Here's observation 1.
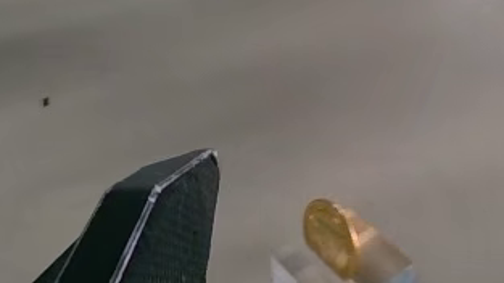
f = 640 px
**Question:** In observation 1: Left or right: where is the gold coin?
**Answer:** right

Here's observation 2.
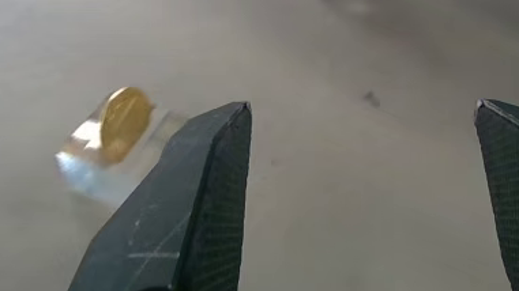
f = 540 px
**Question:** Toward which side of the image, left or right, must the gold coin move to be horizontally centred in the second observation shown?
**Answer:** right

